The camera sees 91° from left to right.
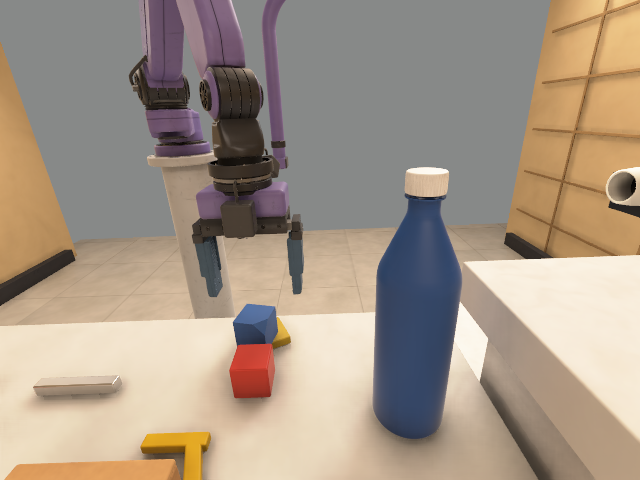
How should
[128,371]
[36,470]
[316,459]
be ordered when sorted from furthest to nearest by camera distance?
[128,371], [316,459], [36,470]

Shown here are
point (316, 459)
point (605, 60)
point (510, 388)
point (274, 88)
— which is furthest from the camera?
point (605, 60)

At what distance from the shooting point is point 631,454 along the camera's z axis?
16.6 cm

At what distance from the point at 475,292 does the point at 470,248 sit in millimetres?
2462

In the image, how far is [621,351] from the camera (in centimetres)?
21.9

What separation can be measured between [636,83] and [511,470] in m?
2.119

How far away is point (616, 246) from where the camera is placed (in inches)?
66.03

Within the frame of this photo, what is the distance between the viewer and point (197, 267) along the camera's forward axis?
0.827 meters

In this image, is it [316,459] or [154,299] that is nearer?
[316,459]

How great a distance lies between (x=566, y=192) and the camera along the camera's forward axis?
200.4cm

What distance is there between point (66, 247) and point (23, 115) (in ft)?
3.361

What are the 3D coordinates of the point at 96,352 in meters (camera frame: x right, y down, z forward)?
(-0.295, 0.149, 0.415)

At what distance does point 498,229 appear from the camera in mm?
2922

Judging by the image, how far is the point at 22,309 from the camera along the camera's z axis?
1.961 meters

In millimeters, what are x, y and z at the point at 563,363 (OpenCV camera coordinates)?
(164, 83, 211)

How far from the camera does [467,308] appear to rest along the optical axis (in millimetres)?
349

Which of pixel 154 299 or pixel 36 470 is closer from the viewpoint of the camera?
pixel 36 470

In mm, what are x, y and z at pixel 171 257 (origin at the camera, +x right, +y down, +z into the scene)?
(-1235, 146, 2614)

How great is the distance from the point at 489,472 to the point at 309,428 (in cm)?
15.7

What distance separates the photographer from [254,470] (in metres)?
0.269

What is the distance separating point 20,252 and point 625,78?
12.552 ft

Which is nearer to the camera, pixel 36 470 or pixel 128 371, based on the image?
pixel 36 470

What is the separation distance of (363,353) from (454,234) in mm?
2723
